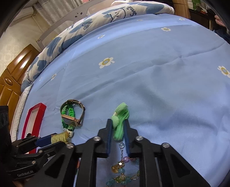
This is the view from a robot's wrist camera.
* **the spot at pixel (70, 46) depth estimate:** 58 cm.
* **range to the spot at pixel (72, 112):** 17 cm.
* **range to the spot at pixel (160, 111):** 11 cm.
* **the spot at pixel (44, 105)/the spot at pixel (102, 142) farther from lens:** The spot at pixel (44, 105).
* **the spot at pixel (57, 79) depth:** 32 cm.
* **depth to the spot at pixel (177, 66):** 14 cm.
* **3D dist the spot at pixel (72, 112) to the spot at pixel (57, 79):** 25 cm.
